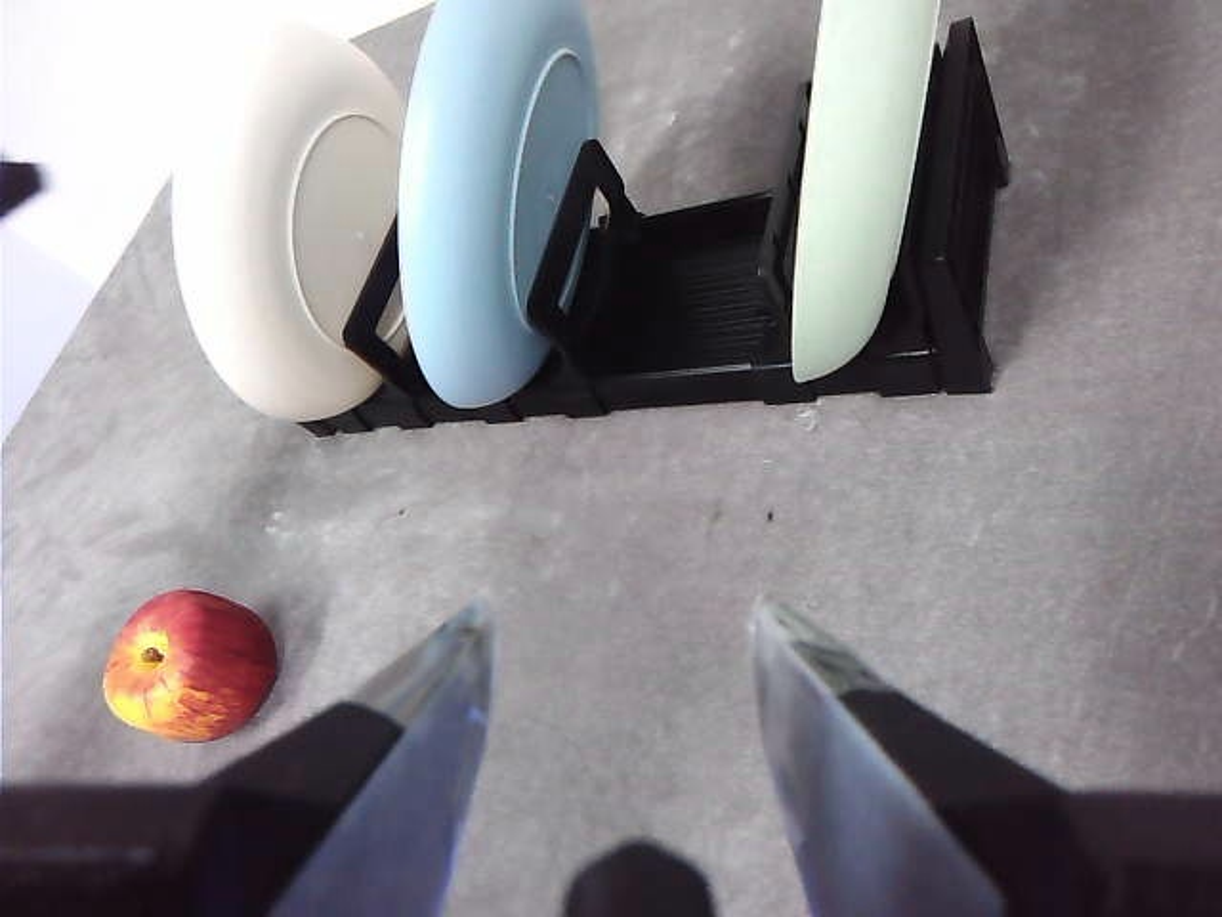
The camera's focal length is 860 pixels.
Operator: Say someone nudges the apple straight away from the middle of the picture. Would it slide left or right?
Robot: left
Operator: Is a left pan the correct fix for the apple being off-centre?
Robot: yes
